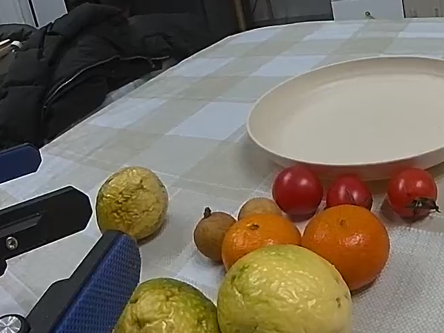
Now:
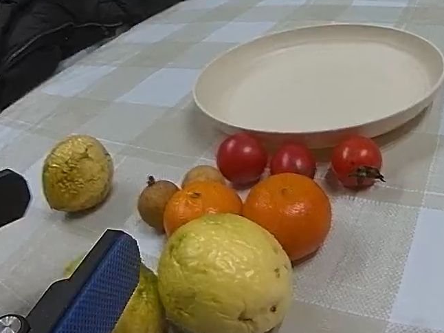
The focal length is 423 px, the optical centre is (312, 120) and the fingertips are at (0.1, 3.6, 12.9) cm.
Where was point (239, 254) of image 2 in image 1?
[301, 284]
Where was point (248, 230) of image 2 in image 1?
[309, 261]
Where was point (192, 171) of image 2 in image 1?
[248, 203]
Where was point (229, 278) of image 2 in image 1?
[292, 308]
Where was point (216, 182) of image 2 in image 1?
[273, 214]
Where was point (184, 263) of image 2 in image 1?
[246, 293]
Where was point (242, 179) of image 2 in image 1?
[299, 211]
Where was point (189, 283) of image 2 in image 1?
[251, 312]
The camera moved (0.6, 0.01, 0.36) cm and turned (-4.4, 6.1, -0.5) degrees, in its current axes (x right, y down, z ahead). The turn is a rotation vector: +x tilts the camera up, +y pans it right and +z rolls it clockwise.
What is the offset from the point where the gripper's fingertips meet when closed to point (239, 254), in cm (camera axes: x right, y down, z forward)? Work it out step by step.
Match in image 1: (301, 284)
Lens distortion: too large to triangulate
Estimated depth ~ 14.1 cm
Right of the camera ~ -2.6 cm
Down from the camera ~ 4.7 cm
From the fingertips = (right, down, depth) - fingertips = (-2.6, 4.7, 14.1) - (0.1, 3.6, 12.9) = (-2.7, 1.1, 1.2) cm
Between the fingers? maybe
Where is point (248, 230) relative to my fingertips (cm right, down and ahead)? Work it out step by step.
Match in image 1: (309, 261)
Lens distortion: too large to triangulate
Estimated depth ~ 15.2 cm
Right of the camera ~ -2.4 cm
Down from the camera ~ 4.1 cm
From the fingertips = (right, down, depth) - fingertips = (-2.4, 4.1, 15.2) - (0.1, 3.6, 12.9) = (-2.5, 0.5, 2.3) cm
Between the fingers? no
